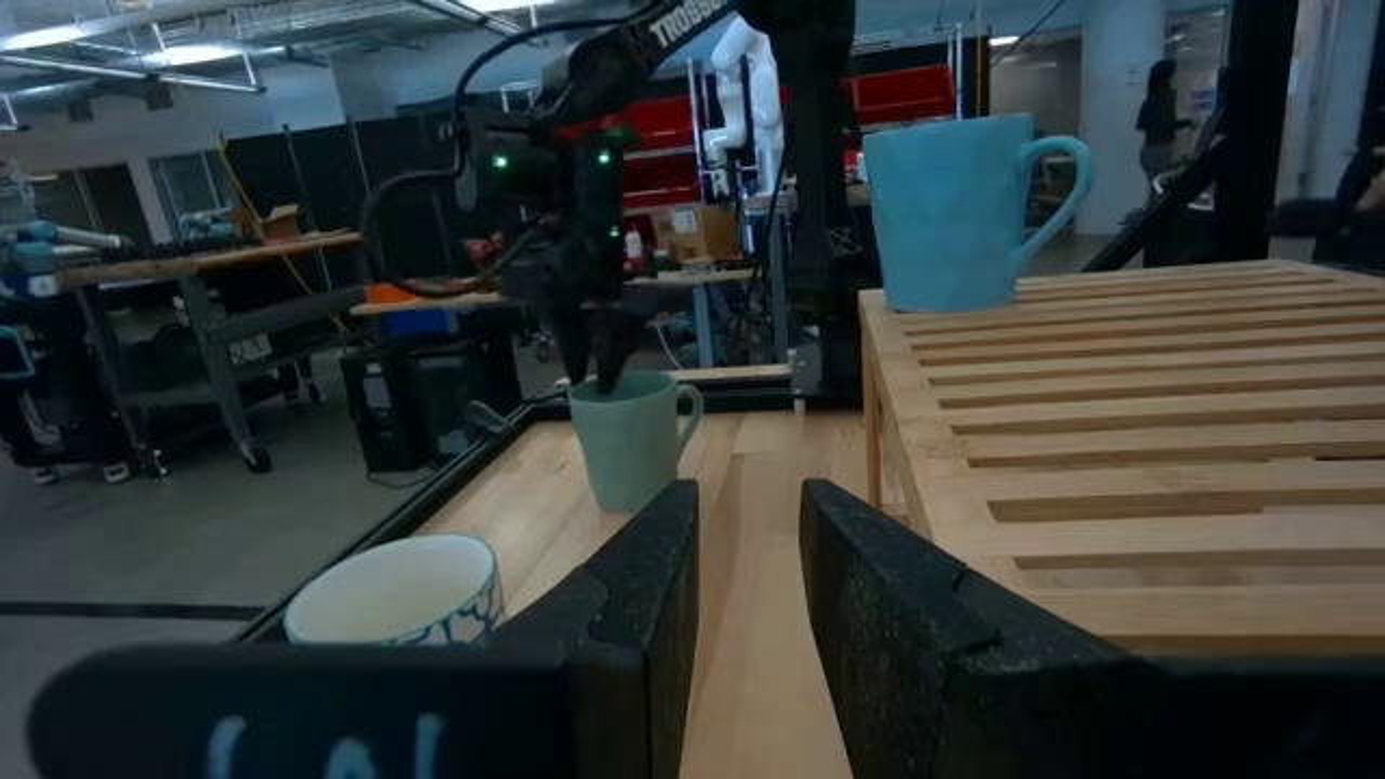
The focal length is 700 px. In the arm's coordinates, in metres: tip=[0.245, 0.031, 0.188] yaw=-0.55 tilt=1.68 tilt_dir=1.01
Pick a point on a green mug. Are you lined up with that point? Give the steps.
Green mug: at (632, 442)
Spot straight below the gripper: (776, 697)
Gap right in the picture ≈ -0.074 m
Gap up in the picture ≈ 0.426 m
Picture right, in the arm's axes = (cos(yaw), sin(yaw)) = (cos(-0.55), sin(-0.55)) = (0.853, -0.523)
Picture up, in the arm's axes = (-sin(yaw), cos(yaw)) = (0.523, 0.853)
Move = gap right * picture right + gap up * picture up = -0.074 * (0.853, -0.523) + 0.426 * (0.523, 0.853) = (0.160, 0.402) m
Goal = tip + move = (0.245, 0.031) + (0.160, 0.402) = (0.405, 0.433) m
Length of the move = sqrt(0.160^2 + 0.402^2) = 0.433 m
Lined up (within 0.02 m)? 0.433 >= 0.02, so no
